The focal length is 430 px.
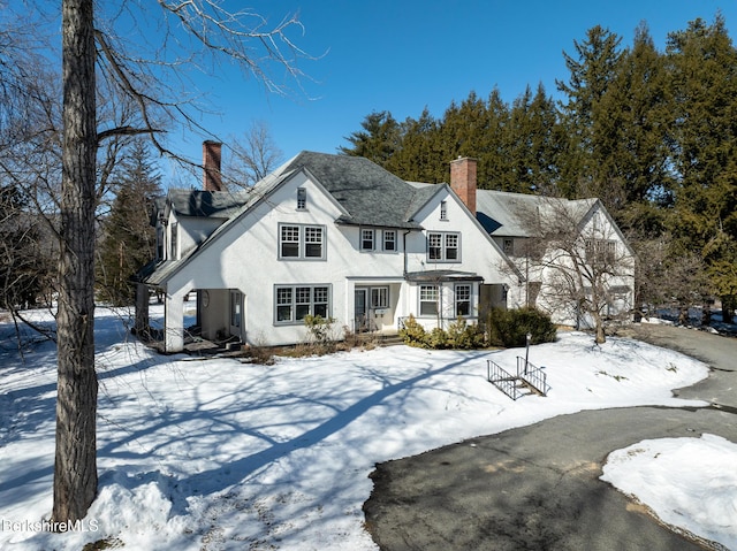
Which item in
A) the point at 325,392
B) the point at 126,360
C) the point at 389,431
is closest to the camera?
the point at 389,431

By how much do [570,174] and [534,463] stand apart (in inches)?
1410

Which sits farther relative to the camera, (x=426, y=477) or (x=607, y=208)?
(x=607, y=208)

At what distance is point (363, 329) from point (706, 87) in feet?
88.1

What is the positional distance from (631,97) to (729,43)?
6730 millimetres

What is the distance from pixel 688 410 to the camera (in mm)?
13492

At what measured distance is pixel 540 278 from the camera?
28672 mm

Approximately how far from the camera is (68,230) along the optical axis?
5.77 m

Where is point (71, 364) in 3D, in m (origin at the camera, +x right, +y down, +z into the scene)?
(-3.93, 1.17, 5.75)

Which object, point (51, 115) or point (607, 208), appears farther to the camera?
point (607, 208)

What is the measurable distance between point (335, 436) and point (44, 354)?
14.5 metres

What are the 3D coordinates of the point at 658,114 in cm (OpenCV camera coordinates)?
(2091, -1164, 3133)

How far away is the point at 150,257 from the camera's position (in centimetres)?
3353

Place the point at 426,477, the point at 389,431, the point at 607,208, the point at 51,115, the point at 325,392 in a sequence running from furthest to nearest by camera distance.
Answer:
the point at 607,208, the point at 325,392, the point at 389,431, the point at 426,477, the point at 51,115

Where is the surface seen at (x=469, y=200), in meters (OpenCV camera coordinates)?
(5.85, -4.35, 25.20)

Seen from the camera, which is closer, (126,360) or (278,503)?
(278,503)

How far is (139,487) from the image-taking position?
256 inches

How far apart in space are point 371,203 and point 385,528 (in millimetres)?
17560

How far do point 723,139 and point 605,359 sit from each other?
19517mm

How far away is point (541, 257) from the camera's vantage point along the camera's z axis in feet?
82.7

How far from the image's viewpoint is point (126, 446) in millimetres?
8820

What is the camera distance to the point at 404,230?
72.2ft

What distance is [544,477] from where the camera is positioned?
8.40 metres
